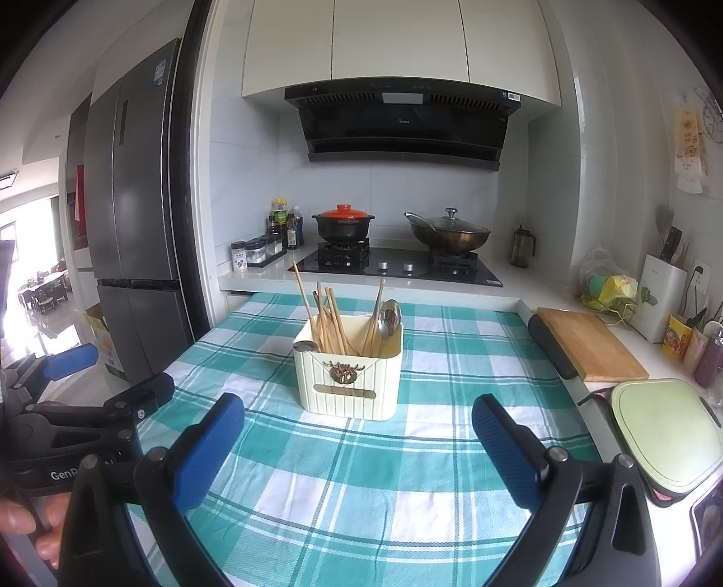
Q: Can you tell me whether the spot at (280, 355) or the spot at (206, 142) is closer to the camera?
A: spot at (280, 355)
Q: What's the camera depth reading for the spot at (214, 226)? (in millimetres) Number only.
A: 869
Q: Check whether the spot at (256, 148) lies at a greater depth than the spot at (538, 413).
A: yes
